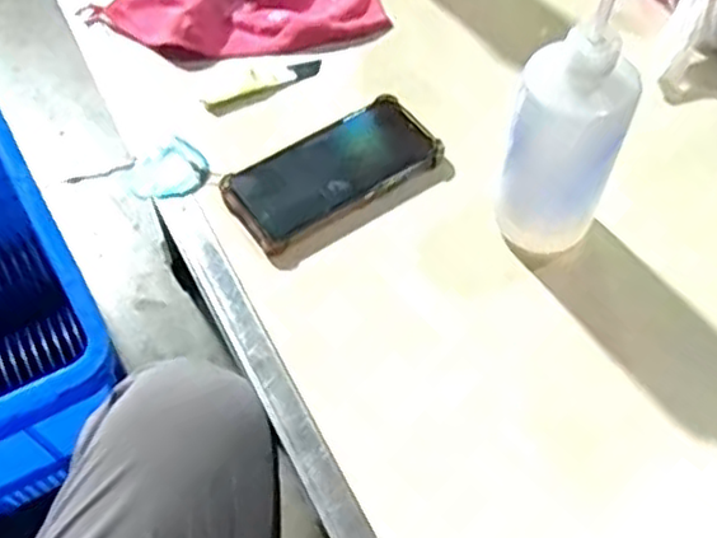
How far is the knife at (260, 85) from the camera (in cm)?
68.5
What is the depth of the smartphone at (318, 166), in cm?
62.7
